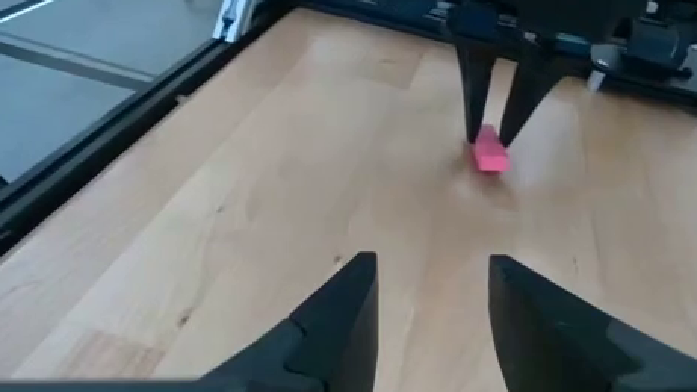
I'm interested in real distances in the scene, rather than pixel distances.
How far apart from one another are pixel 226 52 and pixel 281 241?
0.703 feet

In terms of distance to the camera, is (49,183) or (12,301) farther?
(49,183)

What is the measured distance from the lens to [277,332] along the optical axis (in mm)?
68

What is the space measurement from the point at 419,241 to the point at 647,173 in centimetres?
20.0

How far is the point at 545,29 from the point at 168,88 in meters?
0.25

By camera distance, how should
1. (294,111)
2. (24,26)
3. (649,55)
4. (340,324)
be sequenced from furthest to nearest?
(24,26) → (649,55) → (294,111) → (340,324)

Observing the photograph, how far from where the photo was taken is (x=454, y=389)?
0.20 m

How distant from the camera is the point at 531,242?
273 mm

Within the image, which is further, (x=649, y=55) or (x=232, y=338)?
(x=649, y=55)

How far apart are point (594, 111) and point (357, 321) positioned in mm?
403

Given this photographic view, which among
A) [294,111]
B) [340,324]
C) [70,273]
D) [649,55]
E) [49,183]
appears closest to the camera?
[340,324]

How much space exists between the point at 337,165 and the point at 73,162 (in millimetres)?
148

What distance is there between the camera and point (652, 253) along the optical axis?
276mm

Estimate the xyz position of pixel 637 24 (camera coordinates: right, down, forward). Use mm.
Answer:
(251, -148, 397)

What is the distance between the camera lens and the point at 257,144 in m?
0.32

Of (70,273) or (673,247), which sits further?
(673,247)

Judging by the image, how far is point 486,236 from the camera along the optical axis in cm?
27.4

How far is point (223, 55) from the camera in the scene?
1.322 feet

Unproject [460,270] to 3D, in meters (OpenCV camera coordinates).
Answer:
(0.059, 0.039, 0.254)

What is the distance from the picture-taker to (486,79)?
0.30 m

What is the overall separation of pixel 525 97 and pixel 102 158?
26.1cm

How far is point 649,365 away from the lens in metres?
0.06

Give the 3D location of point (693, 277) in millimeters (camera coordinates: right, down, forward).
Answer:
(200, 48, 264)
